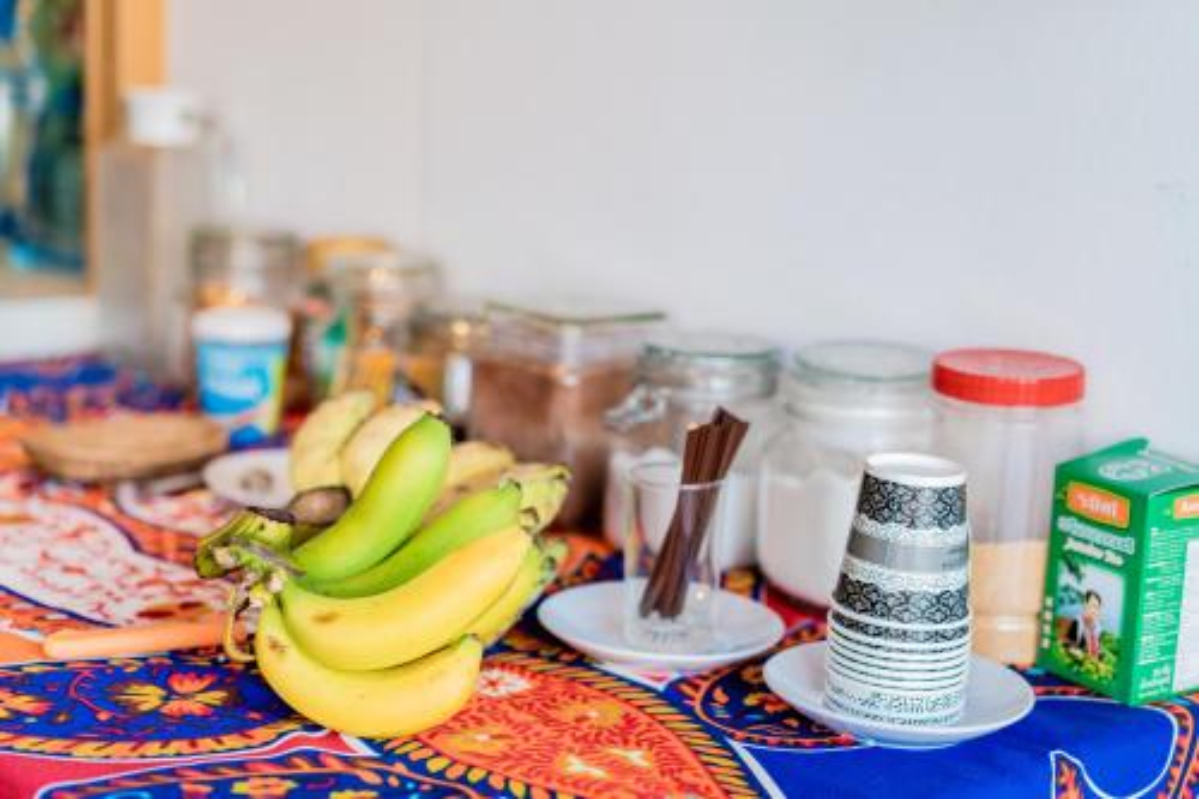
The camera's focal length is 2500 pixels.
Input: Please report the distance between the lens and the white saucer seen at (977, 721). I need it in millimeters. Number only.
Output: 1386
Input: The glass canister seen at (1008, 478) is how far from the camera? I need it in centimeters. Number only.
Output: 155.8
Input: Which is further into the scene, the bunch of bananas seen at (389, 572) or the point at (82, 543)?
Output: point at (82, 543)
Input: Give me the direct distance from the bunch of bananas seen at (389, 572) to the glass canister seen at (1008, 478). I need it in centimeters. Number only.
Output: 40.0
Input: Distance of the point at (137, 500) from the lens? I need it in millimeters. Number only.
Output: 1839
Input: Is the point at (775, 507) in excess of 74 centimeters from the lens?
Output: yes
